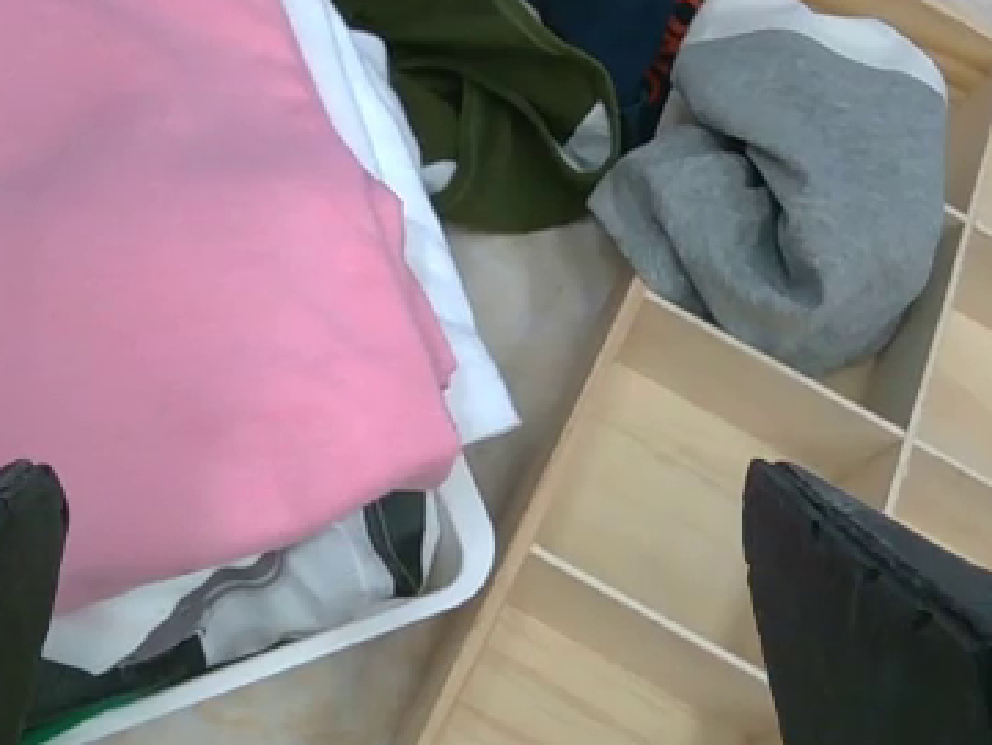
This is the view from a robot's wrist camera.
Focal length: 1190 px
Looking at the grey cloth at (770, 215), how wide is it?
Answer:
Close to 103 mm.
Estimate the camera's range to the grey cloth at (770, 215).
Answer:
424 mm from the camera.
